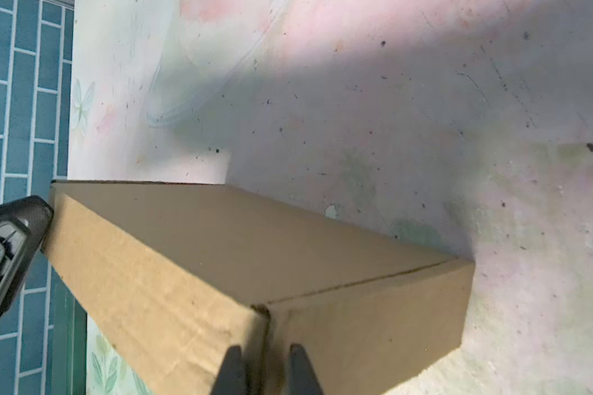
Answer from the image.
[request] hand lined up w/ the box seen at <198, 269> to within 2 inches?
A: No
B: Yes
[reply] B
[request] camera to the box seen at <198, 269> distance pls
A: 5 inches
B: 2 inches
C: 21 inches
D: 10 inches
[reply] A
